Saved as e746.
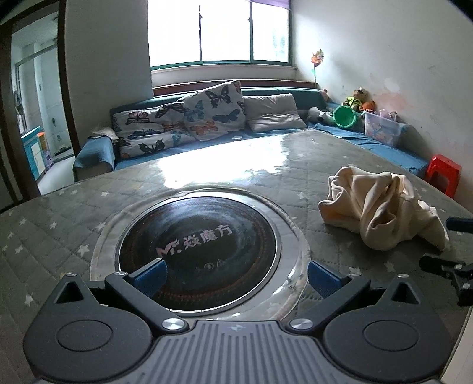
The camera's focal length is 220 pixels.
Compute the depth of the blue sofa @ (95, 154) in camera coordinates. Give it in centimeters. Approximately 103.9cm
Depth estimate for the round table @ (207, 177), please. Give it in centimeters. Approximately 45.2cm
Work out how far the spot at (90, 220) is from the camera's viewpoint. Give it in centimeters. Approximately 33.9cm
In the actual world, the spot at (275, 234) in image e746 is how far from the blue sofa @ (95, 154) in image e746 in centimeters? Approximately 118.9cm
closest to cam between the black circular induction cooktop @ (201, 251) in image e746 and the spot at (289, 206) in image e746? The black circular induction cooktop @ (201, 251) in image e746
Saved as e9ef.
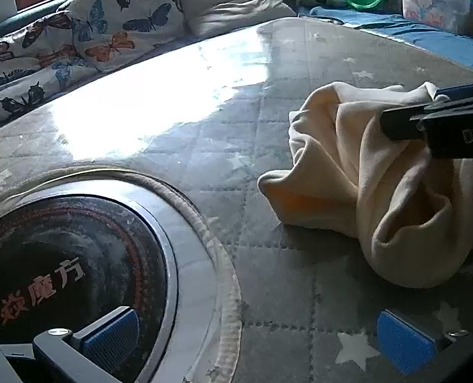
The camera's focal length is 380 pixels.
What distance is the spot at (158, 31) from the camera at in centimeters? Approximately 167.5cm
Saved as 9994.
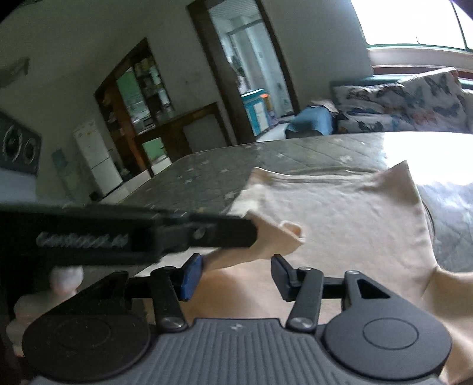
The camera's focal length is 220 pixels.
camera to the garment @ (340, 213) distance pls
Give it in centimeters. Approximately 25.8cm
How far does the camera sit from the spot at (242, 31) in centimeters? Approximately 326.9cm
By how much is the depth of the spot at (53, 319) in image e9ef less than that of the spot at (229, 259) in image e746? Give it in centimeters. 6.5cm
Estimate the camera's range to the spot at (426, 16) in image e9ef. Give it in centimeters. Approximately 162.6cm
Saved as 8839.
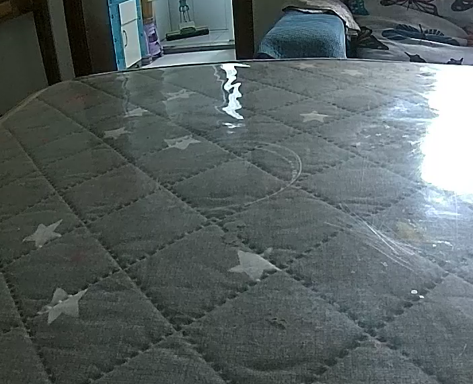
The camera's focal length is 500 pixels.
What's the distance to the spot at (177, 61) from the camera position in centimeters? Approximately 345.6cm
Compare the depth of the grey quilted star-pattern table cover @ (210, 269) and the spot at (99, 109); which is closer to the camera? The grey quilted star-pattern table cover @ (210, 269)
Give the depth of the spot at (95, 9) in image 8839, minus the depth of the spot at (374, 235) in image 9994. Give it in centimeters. 200.5cm
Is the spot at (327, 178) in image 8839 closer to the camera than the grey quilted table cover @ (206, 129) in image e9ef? Yes
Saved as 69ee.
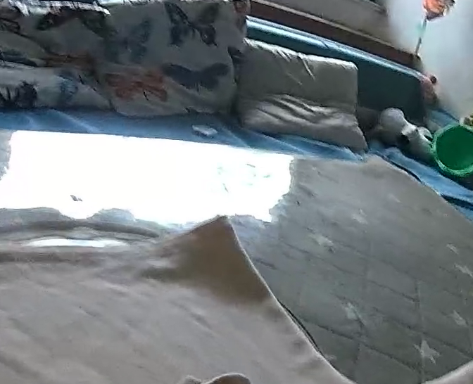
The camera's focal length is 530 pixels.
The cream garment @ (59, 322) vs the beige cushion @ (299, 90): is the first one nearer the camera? Yes
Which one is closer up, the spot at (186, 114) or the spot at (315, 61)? The spot at (186, 114)
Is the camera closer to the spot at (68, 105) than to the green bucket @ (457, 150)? Yes
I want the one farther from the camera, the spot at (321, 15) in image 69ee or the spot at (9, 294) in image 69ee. The spot at (321, 15) in image 69ee
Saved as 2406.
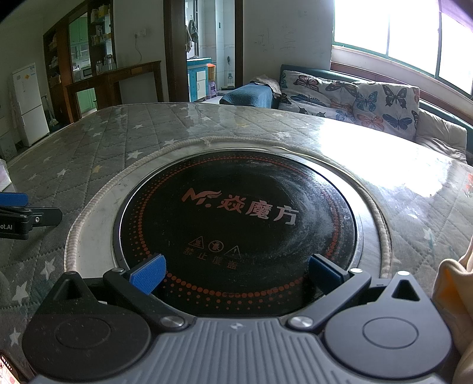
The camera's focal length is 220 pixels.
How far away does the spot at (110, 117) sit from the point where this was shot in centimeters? Approximately 48.0cm
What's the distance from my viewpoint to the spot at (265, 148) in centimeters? Approximately 29.9cm
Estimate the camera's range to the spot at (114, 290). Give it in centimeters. Approximately 7.1cm
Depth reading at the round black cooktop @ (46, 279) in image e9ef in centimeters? Approximately 23.7cm
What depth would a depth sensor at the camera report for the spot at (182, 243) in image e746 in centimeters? Approximately 29.9cm
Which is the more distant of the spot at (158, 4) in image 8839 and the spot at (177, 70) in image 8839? The spot at (158, 4) in image 8839
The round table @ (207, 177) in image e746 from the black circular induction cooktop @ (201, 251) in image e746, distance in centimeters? Approximately 20.6cm
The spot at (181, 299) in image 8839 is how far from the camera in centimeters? Approximately 20.8cm
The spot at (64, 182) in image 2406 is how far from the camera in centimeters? Approximately 23.9cm
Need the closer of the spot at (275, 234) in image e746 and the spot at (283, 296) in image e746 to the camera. The spot at (283, 296) in image e746
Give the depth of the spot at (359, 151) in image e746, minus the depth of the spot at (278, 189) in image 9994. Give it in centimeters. 23.7cm
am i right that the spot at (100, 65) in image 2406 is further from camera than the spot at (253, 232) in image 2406 Yes
